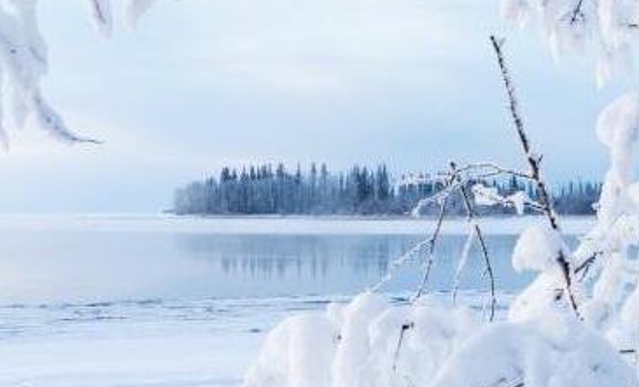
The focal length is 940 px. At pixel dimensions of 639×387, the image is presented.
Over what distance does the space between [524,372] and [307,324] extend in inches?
62.0

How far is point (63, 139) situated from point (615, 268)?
14.0 ft

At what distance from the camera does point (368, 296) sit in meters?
5.46

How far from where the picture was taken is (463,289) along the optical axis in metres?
32.3

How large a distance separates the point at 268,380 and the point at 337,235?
74023 millimetres

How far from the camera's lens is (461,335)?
5.41 m

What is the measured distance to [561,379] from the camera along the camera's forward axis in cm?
433

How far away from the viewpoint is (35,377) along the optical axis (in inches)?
524

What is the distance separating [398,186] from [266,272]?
3512cm

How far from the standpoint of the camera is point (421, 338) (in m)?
5.41

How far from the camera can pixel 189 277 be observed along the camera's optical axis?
38.4 meters

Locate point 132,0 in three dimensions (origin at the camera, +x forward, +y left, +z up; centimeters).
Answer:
(189, 38, 39)

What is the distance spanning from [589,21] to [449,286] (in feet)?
96.3

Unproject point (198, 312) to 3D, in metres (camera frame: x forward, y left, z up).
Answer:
(24.33, 3.14, -3.07)

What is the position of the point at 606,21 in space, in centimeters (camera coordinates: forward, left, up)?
(521, -156, 94)

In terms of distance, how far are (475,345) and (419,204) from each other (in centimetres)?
175

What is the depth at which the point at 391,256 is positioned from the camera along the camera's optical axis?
52030 millimetres

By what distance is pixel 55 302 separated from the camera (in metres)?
28.0
